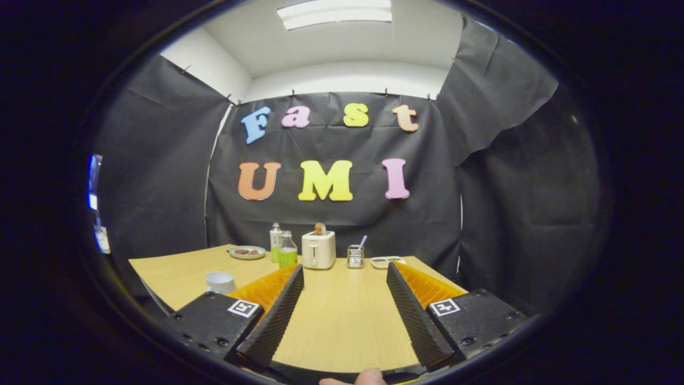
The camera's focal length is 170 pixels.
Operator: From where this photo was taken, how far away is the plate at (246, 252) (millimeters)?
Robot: 744
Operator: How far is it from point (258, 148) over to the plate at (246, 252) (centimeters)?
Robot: 80.3
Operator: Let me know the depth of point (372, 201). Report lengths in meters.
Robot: 0.989
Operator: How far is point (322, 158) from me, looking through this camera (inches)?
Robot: 41.6
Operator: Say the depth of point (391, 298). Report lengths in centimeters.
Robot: 37.9
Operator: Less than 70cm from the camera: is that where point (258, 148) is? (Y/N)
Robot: N.
